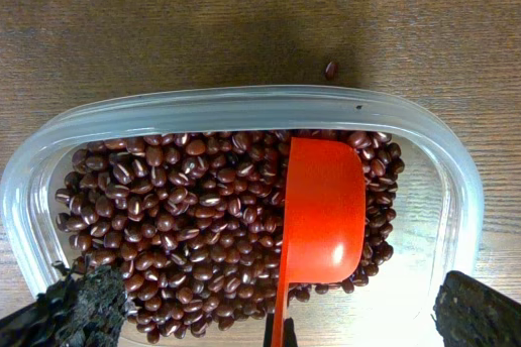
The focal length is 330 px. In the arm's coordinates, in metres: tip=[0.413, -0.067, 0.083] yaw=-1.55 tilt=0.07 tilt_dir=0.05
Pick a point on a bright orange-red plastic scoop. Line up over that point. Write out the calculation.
Bright orange-red plastic scoop: at (325, 180)
Where the gripper would land: (286, 243)
Error right in the image: about 0.014 m
Error up in the image: about 0.020 m
Image right, in the arm's axes = (cos(yaw), sin(yaw)) = (cos(-1.55), sin(-1.55)) = (0.021, -1.000)
Image up, in the arm's axes = (-sin(yaw), cos(yaw)) = (1.000, 0.021)
Move = error right * image right + error up * image up = 0.014 * (0.021, -1.000) + 0.020 * (1.000, 0.021) = (0.020, -0.014) m
Target = tip + move = (0.413, -0.067) + (0.020, -0.014) = (0.433, -0.081) m
Length of the move = sqrt(0.020^2 + (-0.014)^2) = 0.024 m
Lined up before moving (within 0.02 m)? 0.024 >= 0.02, so no
